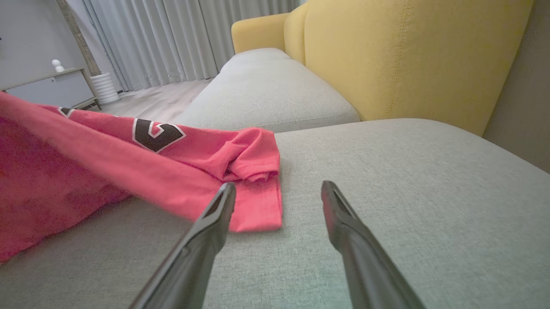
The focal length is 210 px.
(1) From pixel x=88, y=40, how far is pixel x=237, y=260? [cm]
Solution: 404 centimeters
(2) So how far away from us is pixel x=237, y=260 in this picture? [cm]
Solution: 18 centimeters
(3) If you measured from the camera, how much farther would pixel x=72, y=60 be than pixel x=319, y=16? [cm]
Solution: 150 centimeters
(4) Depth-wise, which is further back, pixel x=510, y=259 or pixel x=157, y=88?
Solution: Pixel x=157, y=88
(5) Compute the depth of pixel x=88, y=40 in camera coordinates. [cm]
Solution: 275 centimeters
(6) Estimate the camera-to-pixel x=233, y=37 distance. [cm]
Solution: 239 centimeters
